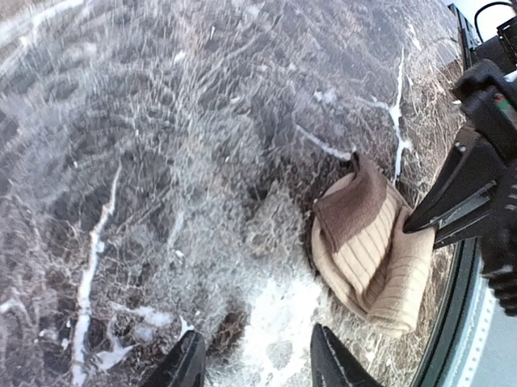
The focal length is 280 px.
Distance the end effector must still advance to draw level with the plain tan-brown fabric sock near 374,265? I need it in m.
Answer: Roughly 0.043 meters.
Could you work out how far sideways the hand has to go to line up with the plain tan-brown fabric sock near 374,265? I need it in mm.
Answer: 61 millimeters right.
